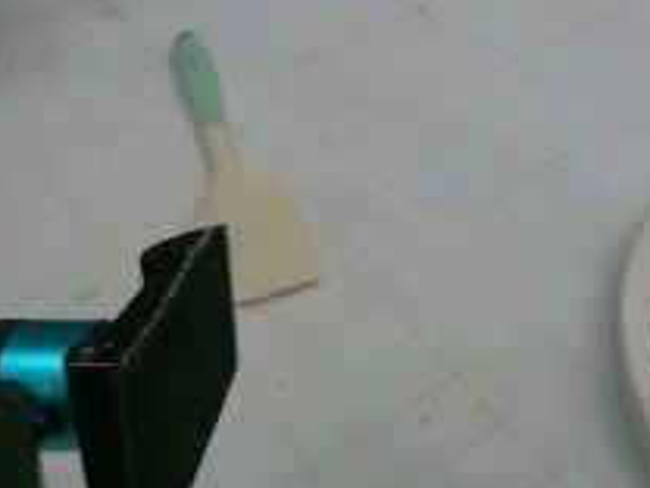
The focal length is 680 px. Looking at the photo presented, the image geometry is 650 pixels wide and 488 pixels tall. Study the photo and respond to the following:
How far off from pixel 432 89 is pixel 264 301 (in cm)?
13.8

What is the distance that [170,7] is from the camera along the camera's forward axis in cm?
42.4

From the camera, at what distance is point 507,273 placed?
0.703ft

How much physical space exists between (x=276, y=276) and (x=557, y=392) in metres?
0.099

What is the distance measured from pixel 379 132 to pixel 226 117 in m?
0.076

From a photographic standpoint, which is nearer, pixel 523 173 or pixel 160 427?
pixel 160 427

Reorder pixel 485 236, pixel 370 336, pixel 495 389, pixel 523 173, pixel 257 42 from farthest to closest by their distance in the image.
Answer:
pixel 257 42
pixel 523 173
pixel 485 236
pixel 370 336
pixel 495 389

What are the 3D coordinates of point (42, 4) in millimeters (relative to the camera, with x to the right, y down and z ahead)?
(-184, -157, 461)

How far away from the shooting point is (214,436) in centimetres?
18.9

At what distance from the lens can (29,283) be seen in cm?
25.1

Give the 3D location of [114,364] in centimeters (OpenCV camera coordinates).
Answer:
(-2.0, 1.2, 6.7)

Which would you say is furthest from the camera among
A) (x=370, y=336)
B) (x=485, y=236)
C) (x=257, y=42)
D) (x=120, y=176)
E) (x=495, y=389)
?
(x=257, y=42)

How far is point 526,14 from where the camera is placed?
1.135 ft

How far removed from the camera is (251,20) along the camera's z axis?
39.4 centimetres

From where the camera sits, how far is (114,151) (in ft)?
1.013

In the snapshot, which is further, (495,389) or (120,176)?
(120,176)

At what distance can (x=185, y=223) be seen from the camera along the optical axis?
26.1cm

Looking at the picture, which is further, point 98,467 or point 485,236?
point 485,236

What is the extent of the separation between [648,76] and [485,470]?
202mm

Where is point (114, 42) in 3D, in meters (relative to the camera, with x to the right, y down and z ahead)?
(-0.120, -0.116, 0.400)

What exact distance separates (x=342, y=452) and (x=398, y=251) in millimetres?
76

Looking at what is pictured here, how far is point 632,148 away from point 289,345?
15.1 centimetres

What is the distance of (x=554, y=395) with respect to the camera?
0.179m
